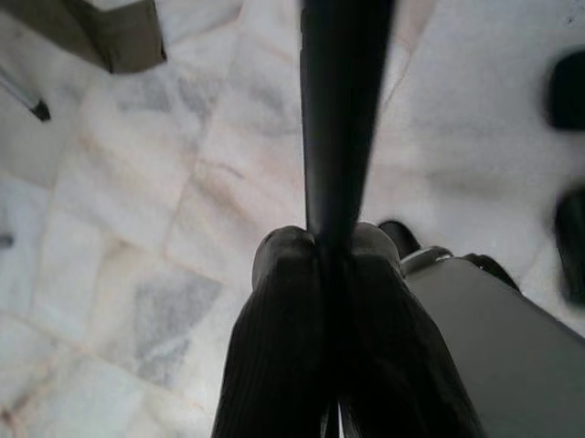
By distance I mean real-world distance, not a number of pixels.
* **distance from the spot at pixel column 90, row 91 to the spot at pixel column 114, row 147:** 12.8 centimetres.
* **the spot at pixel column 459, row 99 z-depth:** 59.6 centimetres.
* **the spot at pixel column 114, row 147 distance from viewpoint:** 71.8 centimetres.
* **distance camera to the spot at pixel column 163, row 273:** 70.9 centimetres.
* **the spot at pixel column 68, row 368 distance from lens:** 76.5 centimetres.
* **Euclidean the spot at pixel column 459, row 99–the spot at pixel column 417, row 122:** 7.5 centimetres.
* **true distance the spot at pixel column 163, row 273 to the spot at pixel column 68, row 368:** 31.1 centimetres.
